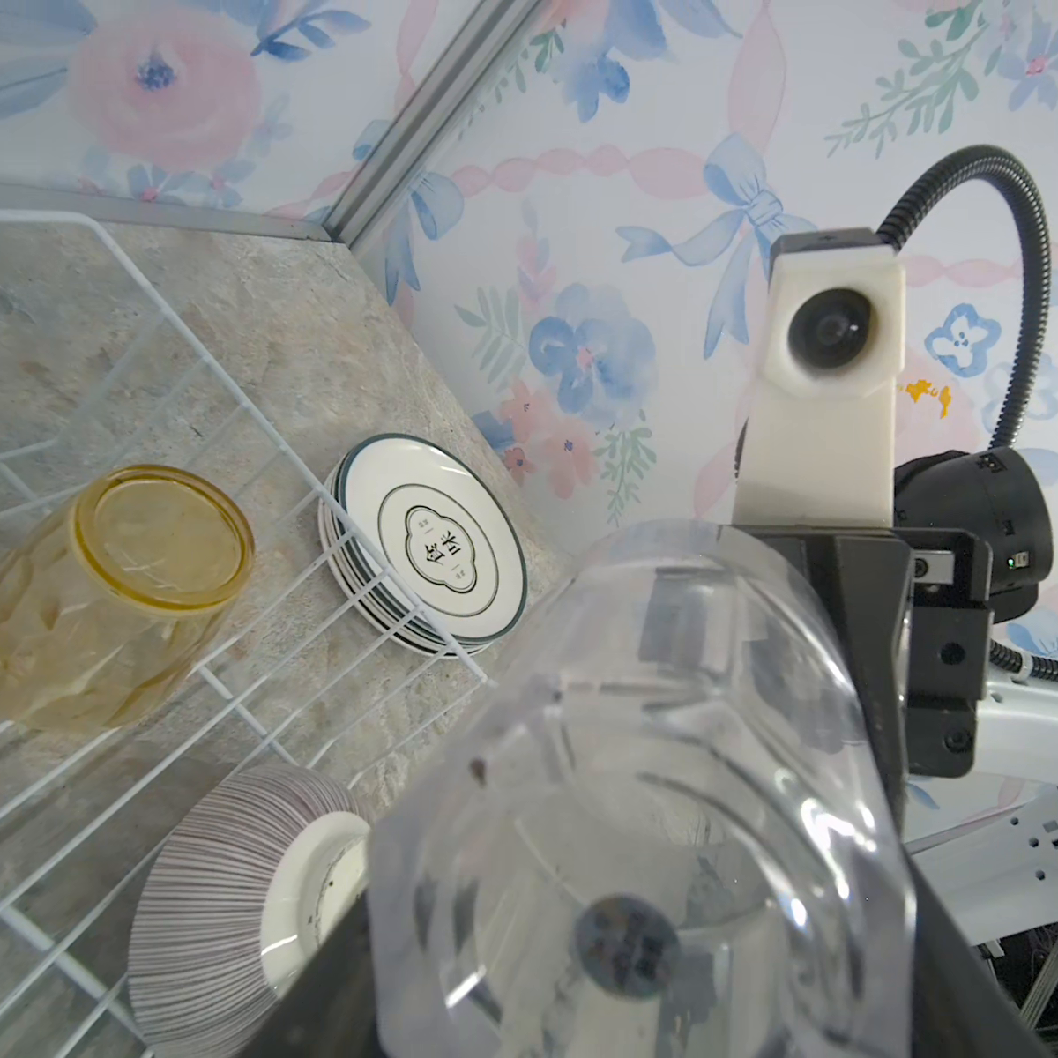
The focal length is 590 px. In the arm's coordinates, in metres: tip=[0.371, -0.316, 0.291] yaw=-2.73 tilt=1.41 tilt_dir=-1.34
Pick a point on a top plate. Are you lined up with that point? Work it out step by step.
Top plate: at (413, 497)
Where the gripper would land if lowered vertically: below the image
Offset right in the image ≈ 0.033 m
Offset up in the image ≈ 0.362 m
Image right, in the arm's axes = (cos(yaw), sin(yaw)) = (cos(-2.73), sin(-2.73)) = (-0.916, -0.400)
Image up, in the arm's axes = (-sin(yaw), cos(yaw)) = (0.400, -0.916)
Move = offset right × image right + offset up × image up = 0.033 × (-0.916, -0.400) + 0.362 × (0.400, -0.916) = (0.115, -0.345) m
New position = tip + move = (0.371, -0.316) + (0.115, -0.345) = (0.486, -0.661) m
Length of the move = √(0.115² + (-0.345)²) = 0.364 m
Lined up (within 0.02 m)? 0.364 ≥ 0.02, so no
